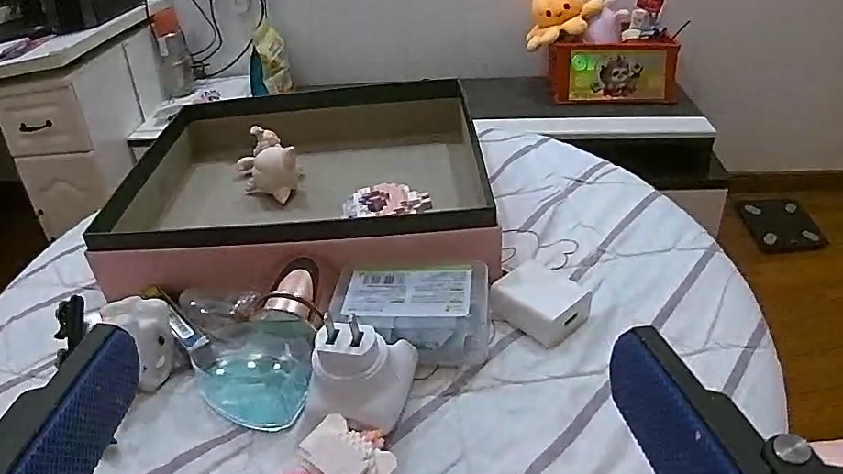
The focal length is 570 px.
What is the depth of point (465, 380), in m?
0.289
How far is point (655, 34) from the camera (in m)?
1.325
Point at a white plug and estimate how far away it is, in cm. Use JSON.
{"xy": [360, 369], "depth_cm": 25.4}
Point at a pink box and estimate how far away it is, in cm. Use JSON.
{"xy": [291, 254], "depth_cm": 34.7}
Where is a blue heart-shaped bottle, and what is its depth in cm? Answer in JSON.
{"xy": [254, 391], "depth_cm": 29.2}
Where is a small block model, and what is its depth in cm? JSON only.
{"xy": [387, 199], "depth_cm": 41.1}
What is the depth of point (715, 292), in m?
0.309
